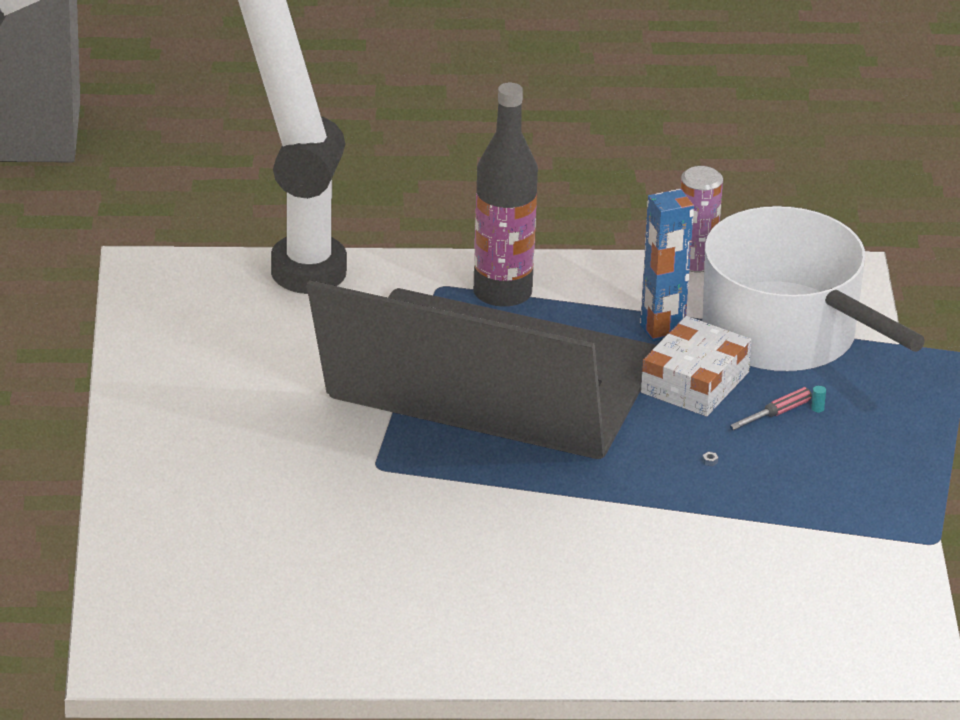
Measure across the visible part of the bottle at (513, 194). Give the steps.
True size ≈ 7.5 cm
Edge pixels: (476, 193), (536, 196)
Size in pixels = √((536 − 476)² + (196 − 193)²) = 60 px
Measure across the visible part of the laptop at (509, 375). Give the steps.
True size ≈ 40.7 cm
Edge pixels: (315, 333), (633, 403)
Size in pixels = √((633 − 315)² + (403 − 333)²) = 326 px
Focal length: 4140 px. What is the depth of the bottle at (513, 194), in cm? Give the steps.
Distance = focal length × true size / size in pixels = 4140 × 7.5 / 60 = 517.5 cm
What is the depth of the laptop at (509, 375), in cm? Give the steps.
Distance = focal length × true size / size in pixels = 4140 × 40.7 / 326 = 516.9 cm
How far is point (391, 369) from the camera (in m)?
4.98
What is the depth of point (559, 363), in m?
4.86
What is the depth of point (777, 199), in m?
7.10
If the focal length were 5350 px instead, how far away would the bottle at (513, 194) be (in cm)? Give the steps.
Distance = focal length × true size / size in pixels = 5350 × 7.5 / 60 = 668.8 cm
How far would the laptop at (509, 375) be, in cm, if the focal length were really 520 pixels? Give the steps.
Distance = focal length × true size / size in pixels = 520 × 40.7 / 326 = 64.9 cm
